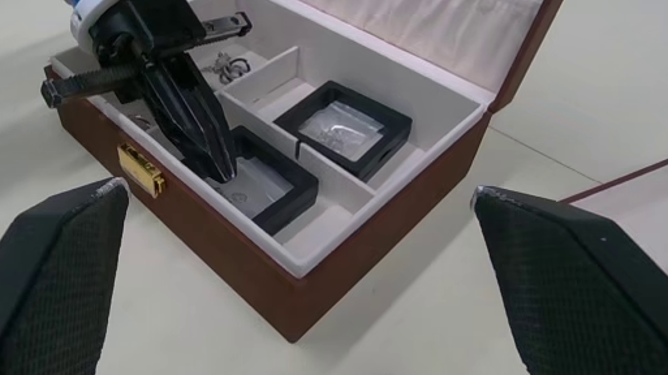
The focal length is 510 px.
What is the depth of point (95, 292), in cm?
8.5
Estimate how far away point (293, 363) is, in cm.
24.3
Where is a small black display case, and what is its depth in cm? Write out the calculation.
Pixel: (358, 133)
Opposite edges: (306, 98), (392, 153)
Size in pixels = sqrt((392 - 306)**2 + (153 - 98)**2) = 102 px
Actual size ~ 7.0 cm
Depth = focal length * actual size / size in pixels = 510 * 7.0 / 102 = 35.0 cm
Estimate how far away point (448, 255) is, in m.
0.290
